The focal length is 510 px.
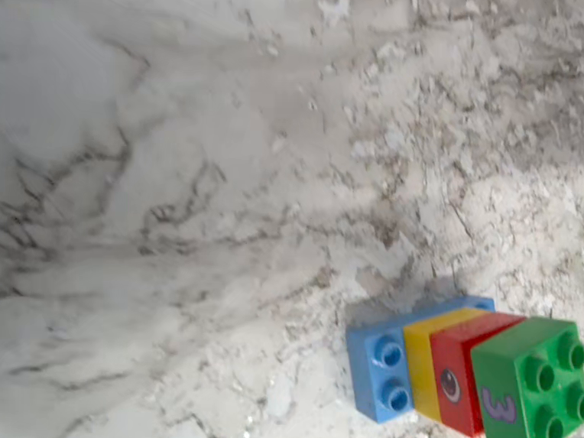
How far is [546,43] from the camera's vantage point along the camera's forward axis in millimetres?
251

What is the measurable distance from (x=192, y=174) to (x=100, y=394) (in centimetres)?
7.2

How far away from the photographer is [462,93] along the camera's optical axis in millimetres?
232

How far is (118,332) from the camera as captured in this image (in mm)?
187

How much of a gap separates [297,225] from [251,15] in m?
0.076

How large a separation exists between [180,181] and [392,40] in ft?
0.342

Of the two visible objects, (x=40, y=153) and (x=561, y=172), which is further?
(x=561, y=172)

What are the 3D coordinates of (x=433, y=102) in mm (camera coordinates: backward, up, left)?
(-227, 50, -65)

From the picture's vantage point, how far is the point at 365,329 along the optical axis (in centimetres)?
20.3

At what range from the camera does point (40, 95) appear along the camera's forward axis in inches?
7.22

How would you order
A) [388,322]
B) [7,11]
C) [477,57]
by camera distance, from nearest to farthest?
[7,11], [388,322], [477,57]

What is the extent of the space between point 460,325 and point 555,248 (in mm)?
106

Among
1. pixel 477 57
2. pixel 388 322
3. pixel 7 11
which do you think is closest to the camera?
pixel 7 11

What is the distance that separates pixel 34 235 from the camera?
7.15 inches

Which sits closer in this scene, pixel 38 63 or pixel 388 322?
pixel 38 63

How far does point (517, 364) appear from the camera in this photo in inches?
5.47

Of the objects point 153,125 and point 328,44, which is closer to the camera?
point 153,125

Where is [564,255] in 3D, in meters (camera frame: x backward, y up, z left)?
(-0.250, -0.019, -0.145)

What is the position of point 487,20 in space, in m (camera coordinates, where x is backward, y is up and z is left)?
(-0.239, 0.093, -0.096)

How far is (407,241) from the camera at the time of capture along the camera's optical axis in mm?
221

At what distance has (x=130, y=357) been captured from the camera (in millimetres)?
188

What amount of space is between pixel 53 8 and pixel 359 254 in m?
0.128

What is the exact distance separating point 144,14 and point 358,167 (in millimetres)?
90
